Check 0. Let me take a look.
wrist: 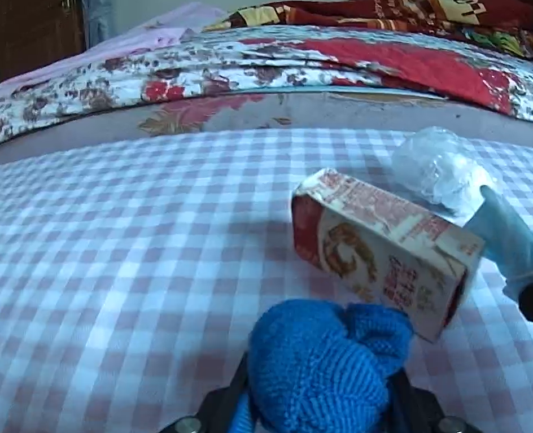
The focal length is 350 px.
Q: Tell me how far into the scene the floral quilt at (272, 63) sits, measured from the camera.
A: Close to 444mm.
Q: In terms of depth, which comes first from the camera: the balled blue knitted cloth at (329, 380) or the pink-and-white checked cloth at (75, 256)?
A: the balled blue knitted cloth
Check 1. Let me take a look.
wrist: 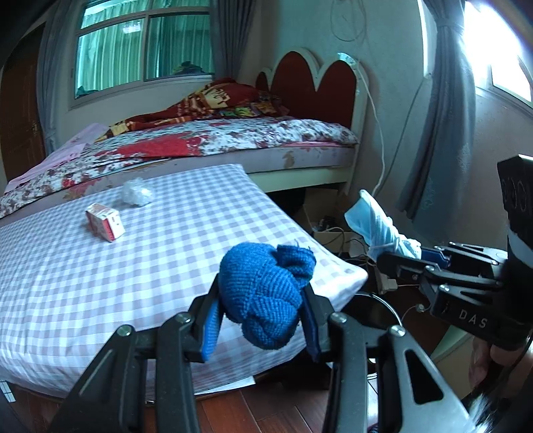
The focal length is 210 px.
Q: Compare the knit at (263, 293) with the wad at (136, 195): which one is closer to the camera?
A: The knit is closer to the camera.
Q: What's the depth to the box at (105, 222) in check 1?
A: Roughly 288mm from the viewpoint.
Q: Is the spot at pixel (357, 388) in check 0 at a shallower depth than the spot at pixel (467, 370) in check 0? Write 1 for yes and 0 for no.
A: 1
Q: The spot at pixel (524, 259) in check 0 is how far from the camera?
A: About 126mm.
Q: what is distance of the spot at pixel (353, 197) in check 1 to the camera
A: Close to 1095mm.
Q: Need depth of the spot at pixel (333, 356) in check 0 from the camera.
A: It's 84mm away.
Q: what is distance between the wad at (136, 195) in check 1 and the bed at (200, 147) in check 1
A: Somewhere around 334mm.
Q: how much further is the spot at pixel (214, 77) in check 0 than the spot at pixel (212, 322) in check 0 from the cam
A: By about 270mm.
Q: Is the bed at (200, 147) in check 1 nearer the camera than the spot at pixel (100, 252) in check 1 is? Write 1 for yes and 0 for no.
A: 0
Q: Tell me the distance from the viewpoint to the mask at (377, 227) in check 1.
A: The depth is 139mm.
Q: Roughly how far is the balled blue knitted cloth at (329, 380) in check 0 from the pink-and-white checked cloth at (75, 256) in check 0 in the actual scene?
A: Roughly 236mm in a straight line.
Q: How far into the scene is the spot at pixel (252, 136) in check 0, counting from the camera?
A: Roughly 399mm from the viewpoint.
